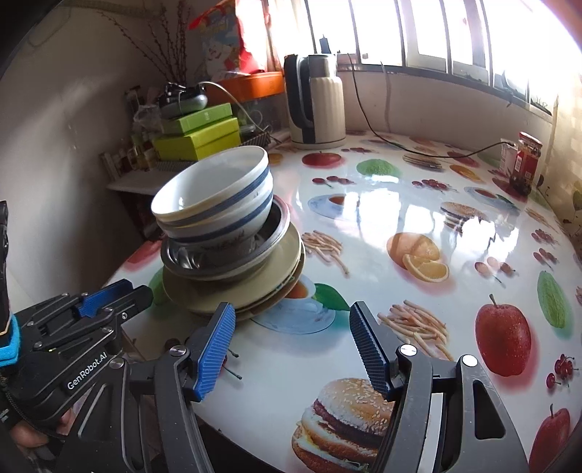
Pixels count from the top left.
Along the viewing direction, how far away is the table at [291, 370]?
About 154 mm.
What distance separates the table at [291, 370] from the kettle at [317, 105]?
About 493 mm.
Based on this photo, what's the distance between pixel [434, 366] and the steel bowl at [204, 262]?
About 179 mm.
Is the kettle at [317, 105] in excess of 200 mm from the lens? True or false?
True.
Compute the norm of the vector from pixel [230, 408] to pixel [232, 156].
About 224 mm.
Could you check which is nearer to the camera, pixel [384, 296] or pixel [362, 421]?
Pixel [362, 421].
Quick one: depth of the steel bowl at [204, 262]?
About 182 mm.
is pixel [232, 156] behind pixel [230, 408] depth-wise
True or false?
True.
